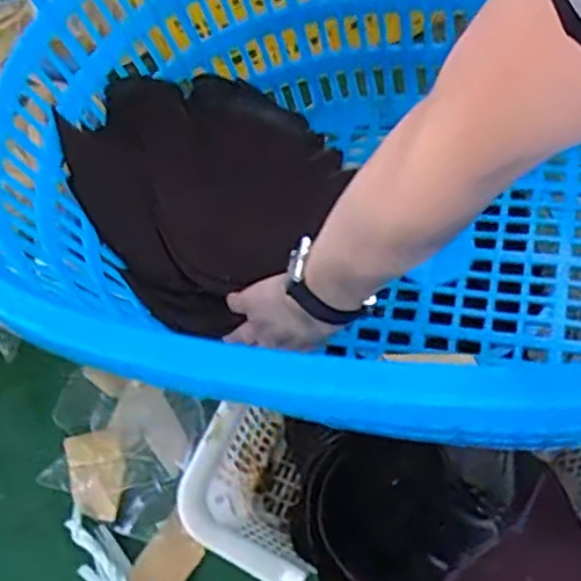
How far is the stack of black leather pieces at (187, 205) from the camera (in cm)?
65.9
